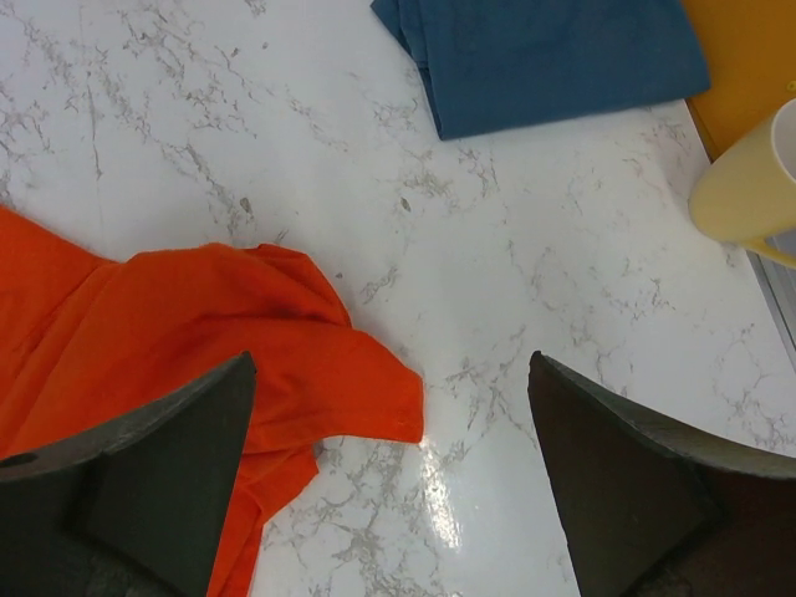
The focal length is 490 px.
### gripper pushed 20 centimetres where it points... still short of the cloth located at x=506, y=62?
yes

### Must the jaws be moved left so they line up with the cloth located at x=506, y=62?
no

